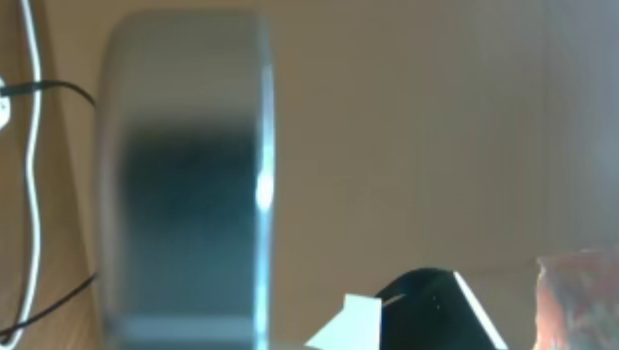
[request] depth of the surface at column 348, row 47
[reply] about 0.854 m
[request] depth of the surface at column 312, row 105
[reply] about 0.863 m
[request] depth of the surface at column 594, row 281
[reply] about 2.690 m
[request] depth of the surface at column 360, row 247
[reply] about 0.918 m
